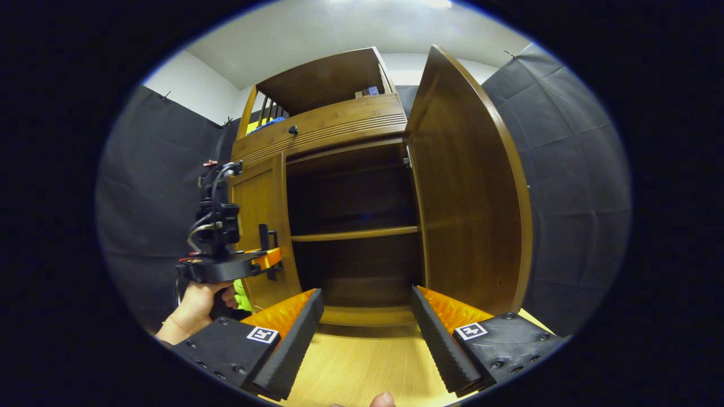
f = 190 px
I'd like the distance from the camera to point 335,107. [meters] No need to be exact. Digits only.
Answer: 0.42
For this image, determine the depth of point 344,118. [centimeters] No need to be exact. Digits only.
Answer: 40
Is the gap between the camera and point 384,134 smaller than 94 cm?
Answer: Yes
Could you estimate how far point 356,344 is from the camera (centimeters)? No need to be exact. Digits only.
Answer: 37
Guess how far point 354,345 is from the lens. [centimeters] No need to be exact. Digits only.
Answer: 37
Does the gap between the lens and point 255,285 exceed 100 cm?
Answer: No
